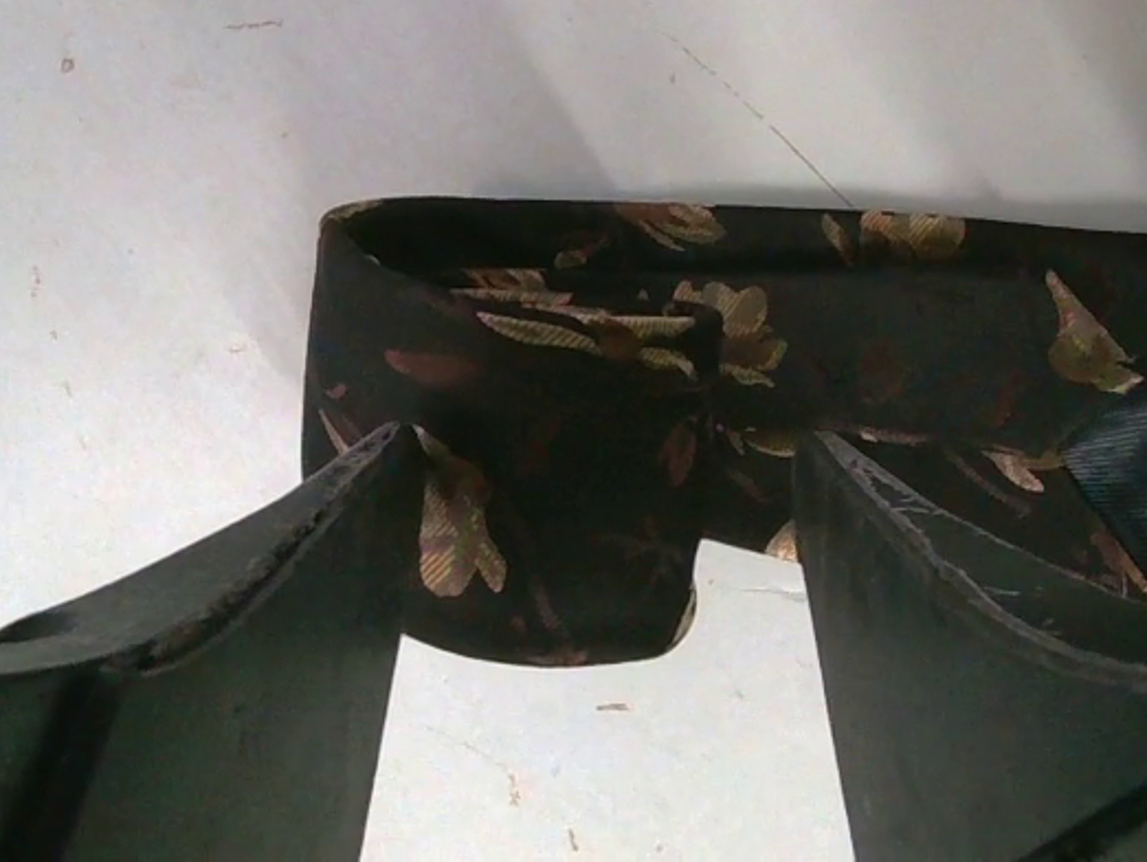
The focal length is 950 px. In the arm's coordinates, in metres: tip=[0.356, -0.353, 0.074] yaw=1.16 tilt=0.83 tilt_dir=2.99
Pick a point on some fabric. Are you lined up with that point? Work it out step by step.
Fabric: at (611, 346)
Spot straight below the gripper: (600, 448)
Offset right in the picture: about 0.004 m
Offset up in the picture: about 0.017 m
Picture right, in the arm's axes = (cos(yaw), sin(yaw)) = (cos(1.16), sin(1.16)) = (0.399, 0.917)
Picture up, in the arm's axes = (-sin(yaw), cos(yaw)) = (-0.917, 0.399)
Move = offset right * picture right + offset up * picture up = 0.004 * (0.399, 0.917) + 0.017 * (-0.917, 0.399) = (-0.014, 0.010) m
Goal = tip + move = (0.356, -0.353) + (-0.014, 0.010) = (0.342, -0.343) m
Length of the move = sqrt((-0.014)^2 + 0.010^2) = 0.017 m
Lined up (within 0.02 m)? 0.017 < 0.02, so yes
